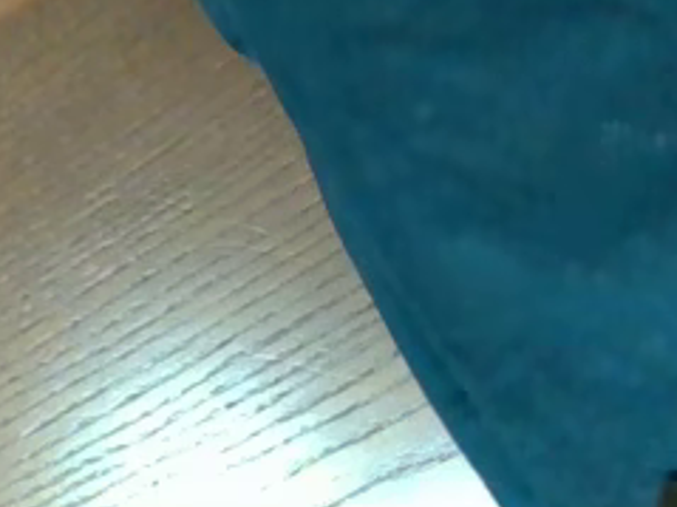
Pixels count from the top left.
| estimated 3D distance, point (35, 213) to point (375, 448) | 11.5 cm |
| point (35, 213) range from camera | 24.2 cm |
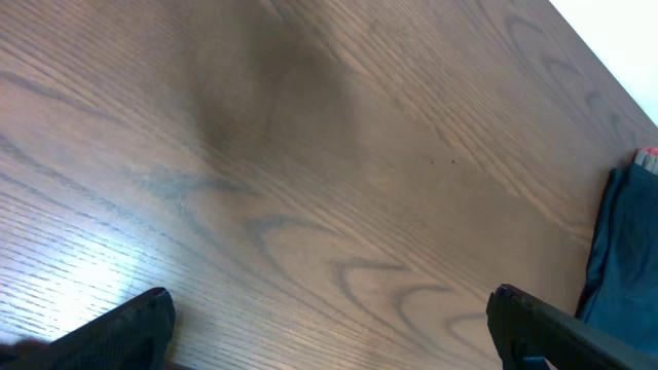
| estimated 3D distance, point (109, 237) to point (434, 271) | 38.1 cm |
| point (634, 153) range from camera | 68.0 cm |
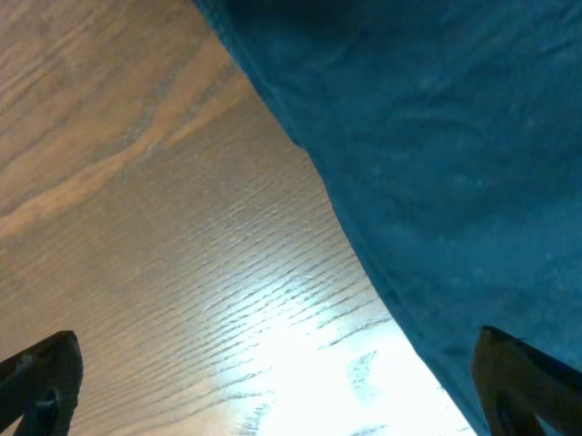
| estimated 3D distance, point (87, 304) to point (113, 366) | 5.0 cm |
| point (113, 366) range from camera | 27.8 cm |
